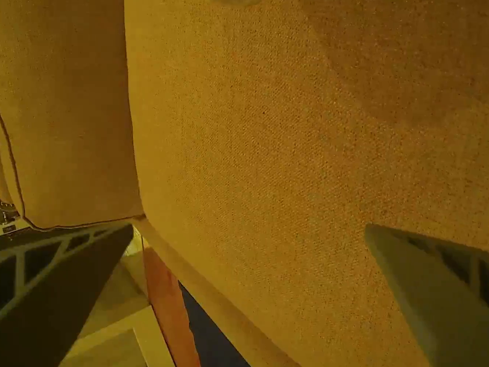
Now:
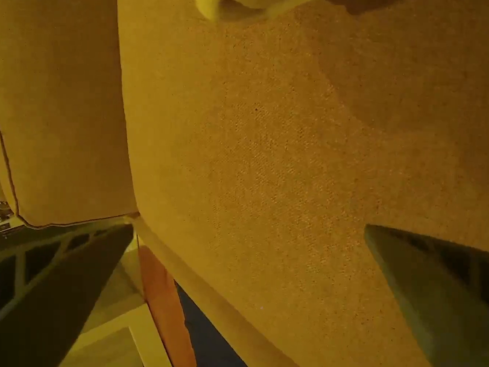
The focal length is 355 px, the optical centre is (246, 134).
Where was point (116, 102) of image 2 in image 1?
[122, 104]
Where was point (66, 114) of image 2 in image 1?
[72, 116]
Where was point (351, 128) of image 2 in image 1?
[359, 132]
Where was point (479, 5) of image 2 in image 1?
[487, 9]
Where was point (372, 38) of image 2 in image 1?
[380, 42]
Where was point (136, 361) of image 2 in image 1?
[140, 363]
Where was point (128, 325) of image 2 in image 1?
[132, 327]
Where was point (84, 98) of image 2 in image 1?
[91, 100]
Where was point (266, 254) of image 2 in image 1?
[273, 257]
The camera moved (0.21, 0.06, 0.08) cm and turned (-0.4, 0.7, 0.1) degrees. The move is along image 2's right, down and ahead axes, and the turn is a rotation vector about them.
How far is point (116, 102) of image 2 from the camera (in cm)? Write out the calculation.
Same point in image 1: (122, 104)
Lens distortion: small
With the camera's turn undone = (122, 104) rotated by (0.4, -0.7, -0.1) degrees = (117, 102)
Parallax in x = 117 - 116 = 1 px, too small to triangulate
Depth ≈ 59.9 cm
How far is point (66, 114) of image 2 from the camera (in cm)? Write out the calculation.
Same point in image 1: (72, 116)
Lens distortion: too large to triangulate
Depth ≈ 59.3 cm
